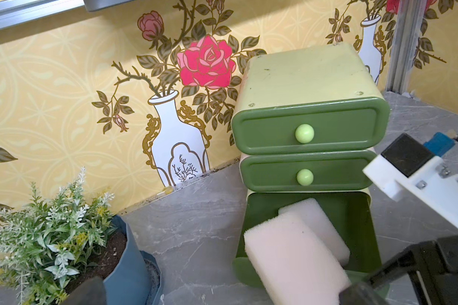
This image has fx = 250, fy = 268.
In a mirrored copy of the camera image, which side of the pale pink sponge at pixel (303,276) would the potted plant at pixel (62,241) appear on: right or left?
right

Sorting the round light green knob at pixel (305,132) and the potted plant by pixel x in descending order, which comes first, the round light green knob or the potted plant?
the round light green knob

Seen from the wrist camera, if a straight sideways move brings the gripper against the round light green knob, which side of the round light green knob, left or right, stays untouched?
right

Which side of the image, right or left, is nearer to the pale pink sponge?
right

